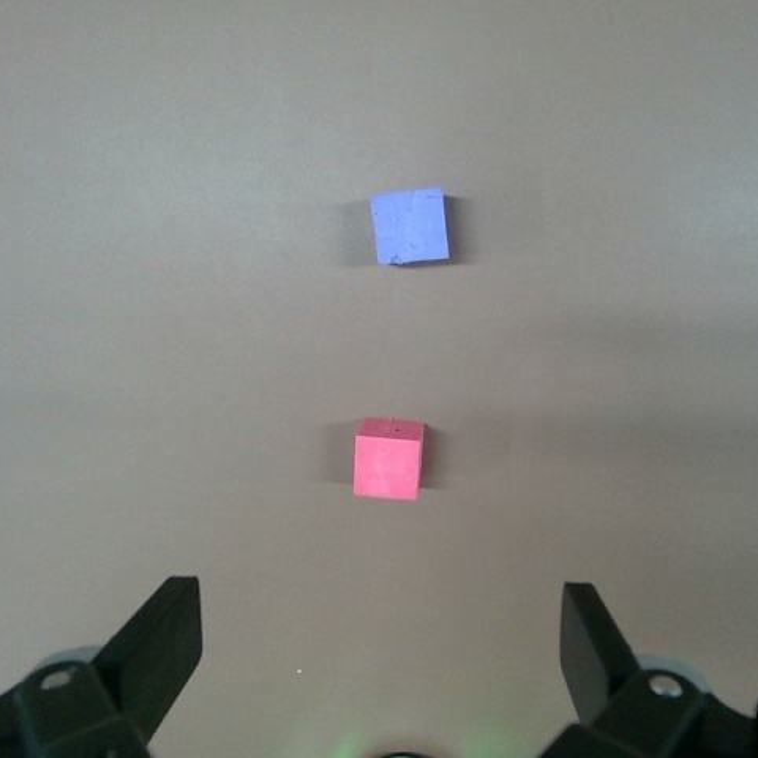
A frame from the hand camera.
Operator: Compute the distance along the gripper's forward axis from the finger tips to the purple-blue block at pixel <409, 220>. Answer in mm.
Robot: 370
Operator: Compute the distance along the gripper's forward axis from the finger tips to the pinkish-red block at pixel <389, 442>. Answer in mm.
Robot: 397
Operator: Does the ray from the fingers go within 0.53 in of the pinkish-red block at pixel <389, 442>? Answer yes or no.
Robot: No.
